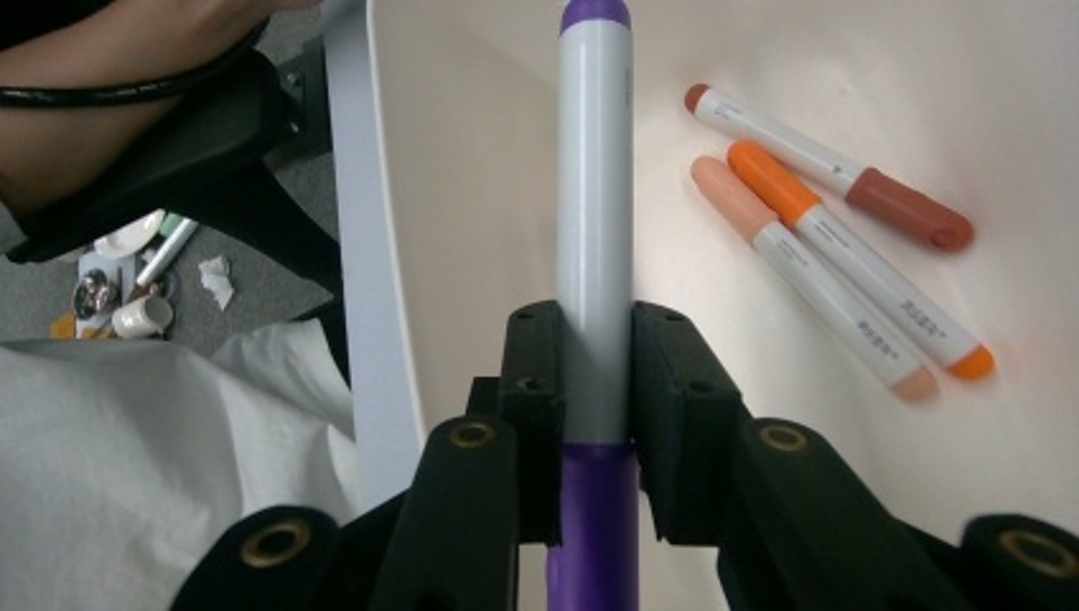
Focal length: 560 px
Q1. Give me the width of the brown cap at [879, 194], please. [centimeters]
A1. 1.5 cm.

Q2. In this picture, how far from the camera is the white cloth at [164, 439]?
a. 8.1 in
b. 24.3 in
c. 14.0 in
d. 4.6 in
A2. c. 14.0 in

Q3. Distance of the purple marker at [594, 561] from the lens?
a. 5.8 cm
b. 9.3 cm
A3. b. 9.3 cm

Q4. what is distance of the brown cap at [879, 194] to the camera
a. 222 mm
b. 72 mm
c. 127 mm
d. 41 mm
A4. a. 222 mm

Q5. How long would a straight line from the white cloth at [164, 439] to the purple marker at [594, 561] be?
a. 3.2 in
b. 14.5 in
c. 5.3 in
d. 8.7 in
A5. b. 14.5 in

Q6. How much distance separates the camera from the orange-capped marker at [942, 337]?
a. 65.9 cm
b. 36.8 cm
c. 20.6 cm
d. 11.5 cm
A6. c. 20.6 cm

